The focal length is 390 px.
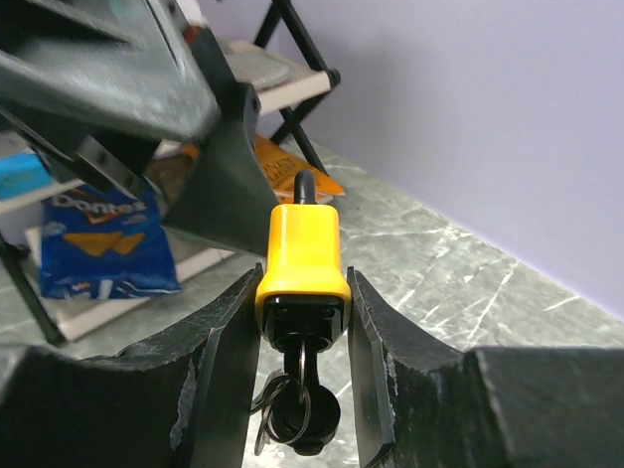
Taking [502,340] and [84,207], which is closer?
[502,340]

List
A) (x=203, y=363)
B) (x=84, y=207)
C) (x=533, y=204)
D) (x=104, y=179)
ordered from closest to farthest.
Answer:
(x=203, y=363) → (x=104, y=179) → (x=533, y=204) → (x=84, y=207)

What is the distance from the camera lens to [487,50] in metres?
0.499

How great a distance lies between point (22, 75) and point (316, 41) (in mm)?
727

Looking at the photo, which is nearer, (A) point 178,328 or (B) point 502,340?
(A) point 178,328

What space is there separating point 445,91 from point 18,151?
53.5 centimetres

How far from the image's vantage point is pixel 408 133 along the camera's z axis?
67.1cm

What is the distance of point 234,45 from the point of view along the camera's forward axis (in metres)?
0.634

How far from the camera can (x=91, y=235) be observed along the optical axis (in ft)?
1.848

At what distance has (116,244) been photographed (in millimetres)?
561

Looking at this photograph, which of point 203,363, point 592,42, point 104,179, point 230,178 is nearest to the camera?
point 203,363

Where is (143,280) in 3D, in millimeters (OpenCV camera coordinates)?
(-222, 62, 518)

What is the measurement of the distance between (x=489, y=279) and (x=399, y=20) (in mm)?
412

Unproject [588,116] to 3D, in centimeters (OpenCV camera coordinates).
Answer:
(32.2, -13.6, 44.3)

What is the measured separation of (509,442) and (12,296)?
726mm

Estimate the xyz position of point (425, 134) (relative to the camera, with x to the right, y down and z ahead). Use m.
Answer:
(0.189, -0.165, 0.643)

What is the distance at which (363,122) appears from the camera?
2.443 feet

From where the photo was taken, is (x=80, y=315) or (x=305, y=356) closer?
(x=305, y=356)

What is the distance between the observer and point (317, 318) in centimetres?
11.7

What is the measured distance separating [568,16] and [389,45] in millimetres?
263

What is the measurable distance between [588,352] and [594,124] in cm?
52.8

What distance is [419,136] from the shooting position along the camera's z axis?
2.149ft

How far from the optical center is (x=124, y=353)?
74mm
